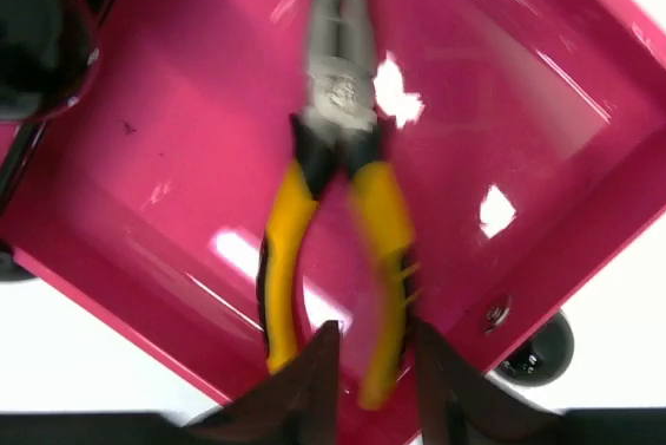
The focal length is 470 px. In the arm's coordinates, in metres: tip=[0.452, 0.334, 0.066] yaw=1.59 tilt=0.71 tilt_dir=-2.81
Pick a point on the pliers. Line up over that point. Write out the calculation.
Pliers: pixel (338, 130)
Spot straight below the gripper: (393, 310)
Gap right in the picture ~ -0.016 m
Gap up in the picture ~ 0.063 m
Picture right, in the arm's axes = (cos(yaw), sin(yaw)) = (cos(1.59), sin(1.59)) = (-0.019, 1.000)
Picture up, in the arm's axes = (-sin(yaw), cos(yaw)) = (-1.000, -0.019)
Move = gap right * picture right + gap up * picture up = -0.016 * (-0.019, 1.000) + 0.063 * (-1.000, -0.019) = (-0.063, -0.017) m
New position = tip + move = (0.452, 0.334) + (-0.063, -0.017) = (0.389, 0.317) m
Length of the move = sqrt((-0.063)**2 + (-0.017)**2) = 0.065 m
Already lined up (within 0.02 m)? 0.065 >= 0.02, so no
